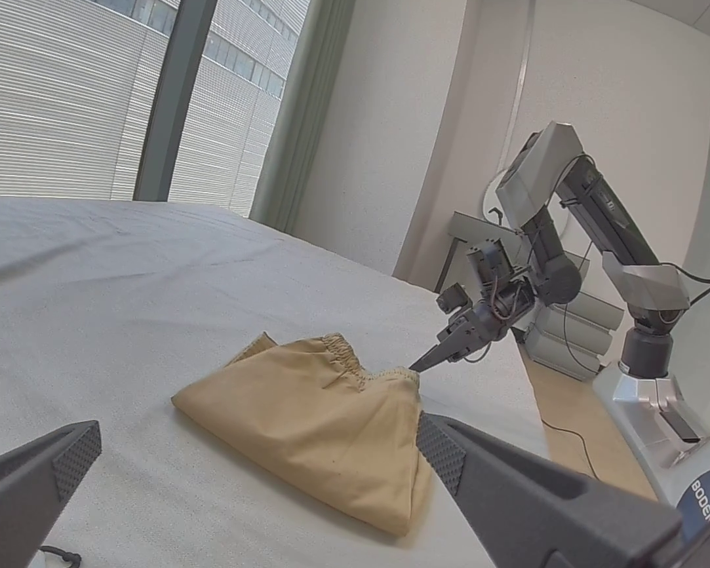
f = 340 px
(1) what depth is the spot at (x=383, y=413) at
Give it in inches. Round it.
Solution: 14 inches
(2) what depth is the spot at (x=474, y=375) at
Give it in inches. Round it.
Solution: 27 inches
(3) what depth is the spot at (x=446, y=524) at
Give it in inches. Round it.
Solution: 12 inches
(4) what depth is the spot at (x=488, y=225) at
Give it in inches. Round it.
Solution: 96 inches
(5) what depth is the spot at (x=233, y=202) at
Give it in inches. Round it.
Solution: 74 inches
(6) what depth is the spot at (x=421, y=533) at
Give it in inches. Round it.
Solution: 11 inches
